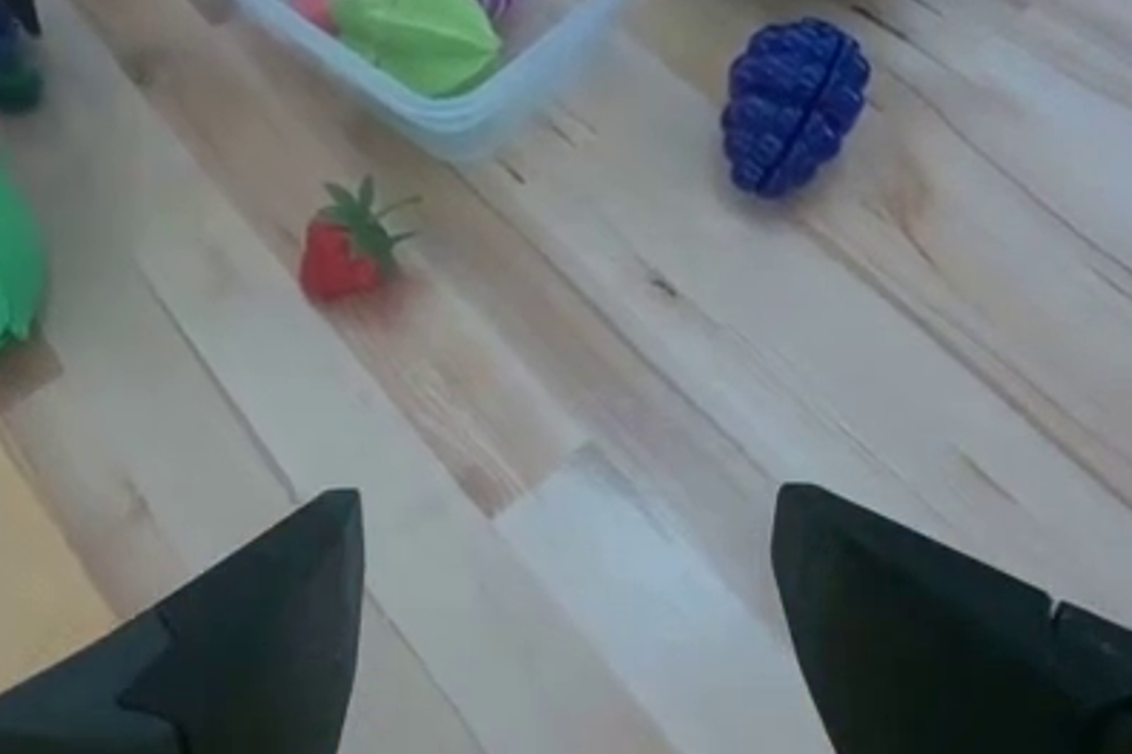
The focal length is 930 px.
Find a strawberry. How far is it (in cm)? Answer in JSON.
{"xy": [348, 259], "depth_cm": 32.6}
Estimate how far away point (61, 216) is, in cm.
37.9
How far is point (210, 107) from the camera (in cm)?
39.9
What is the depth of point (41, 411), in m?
0.339
